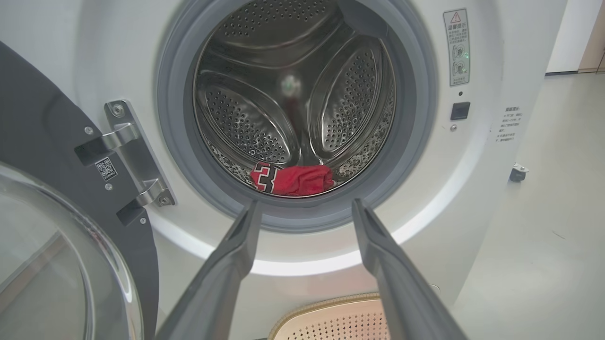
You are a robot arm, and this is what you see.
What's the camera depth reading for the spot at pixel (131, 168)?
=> Roughly 24.6 cm
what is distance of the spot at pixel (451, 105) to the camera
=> Roughly 26.1 cm
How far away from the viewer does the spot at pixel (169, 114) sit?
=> Roughly 25.4 cm
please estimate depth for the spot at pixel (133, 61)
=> Roughly 22.2 cm
